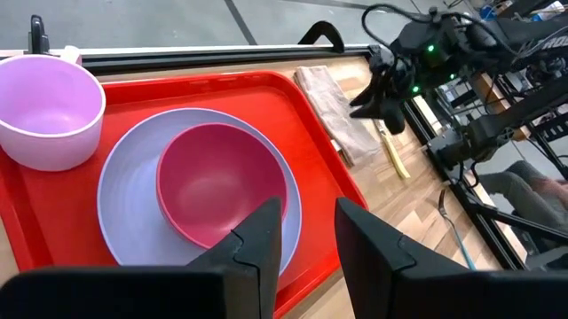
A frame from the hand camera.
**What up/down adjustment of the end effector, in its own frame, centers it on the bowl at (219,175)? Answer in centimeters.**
8.7 centimeters down

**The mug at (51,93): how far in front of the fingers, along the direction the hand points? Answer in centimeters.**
approximately 20.0 centimeters

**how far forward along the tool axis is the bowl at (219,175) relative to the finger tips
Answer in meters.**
approximately 0.244 meters

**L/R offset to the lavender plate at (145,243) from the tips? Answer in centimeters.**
16.6 centimeters left

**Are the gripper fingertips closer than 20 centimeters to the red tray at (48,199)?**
no

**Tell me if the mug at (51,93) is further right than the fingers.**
no

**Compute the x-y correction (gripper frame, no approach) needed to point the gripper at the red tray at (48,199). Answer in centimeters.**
25.3 centimeters left / 8.0 centimeters down

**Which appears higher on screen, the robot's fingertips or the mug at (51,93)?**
the mug at (51,93)

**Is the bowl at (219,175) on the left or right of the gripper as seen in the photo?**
left

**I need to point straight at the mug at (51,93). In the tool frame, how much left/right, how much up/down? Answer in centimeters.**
25.1 centimeters left / 2.2 centimeters up

